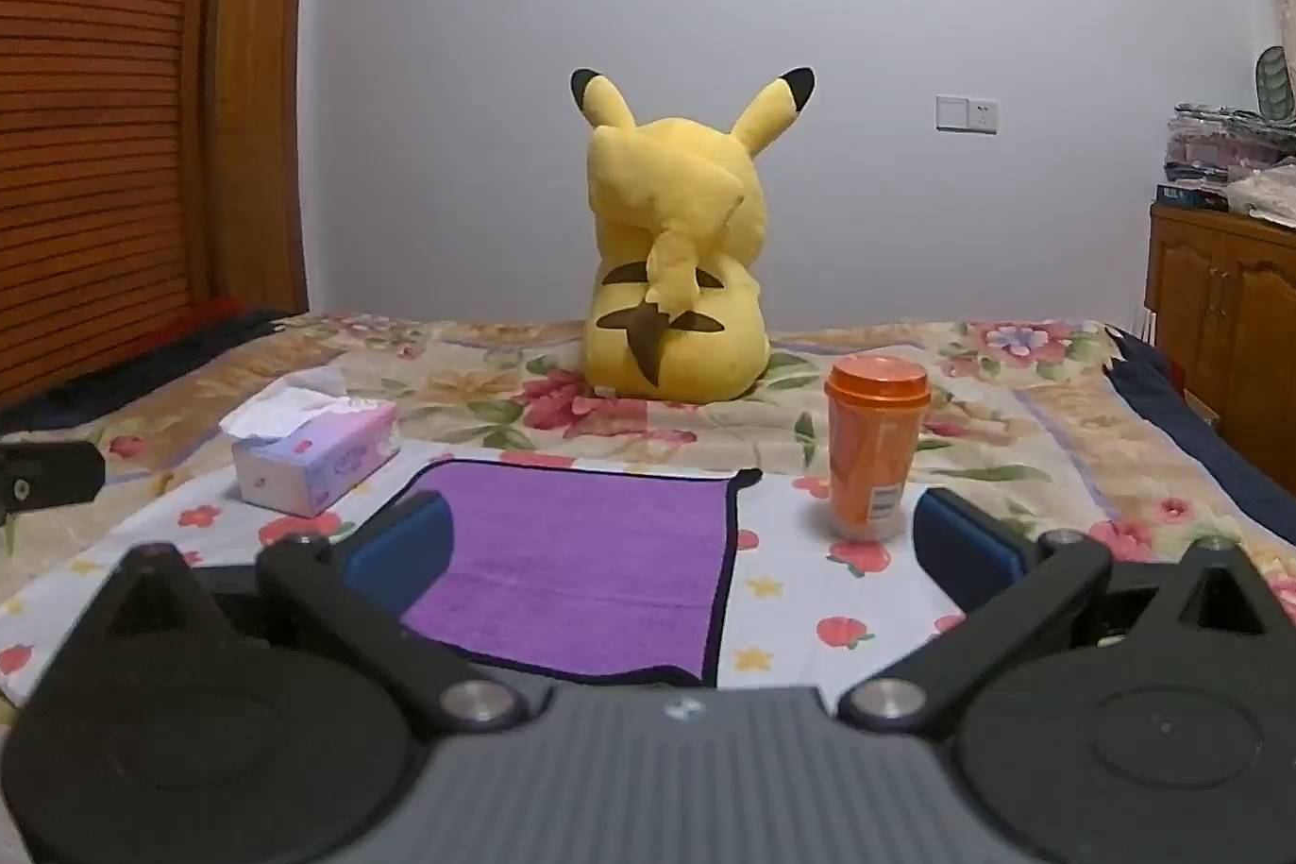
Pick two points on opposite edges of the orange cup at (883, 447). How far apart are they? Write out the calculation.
Physical span: about 6.7 cm
Edge pixels: (829, 447), (916, 447)
Span in the image = 916 - 829 = 87 px
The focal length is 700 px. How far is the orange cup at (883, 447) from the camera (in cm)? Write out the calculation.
Distance from the camera = focal length * physical span / span in the image = 700 * 6.7 / 87 = 53.9 cm
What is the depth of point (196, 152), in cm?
92.1
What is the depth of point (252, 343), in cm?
93.8
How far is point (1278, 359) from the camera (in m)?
1.087
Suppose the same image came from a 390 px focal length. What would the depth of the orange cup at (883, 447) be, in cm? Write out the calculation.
Distance from the camera = focal length * physical span / span in the image = 390 * 6.7 / 87 = 30.0 cm
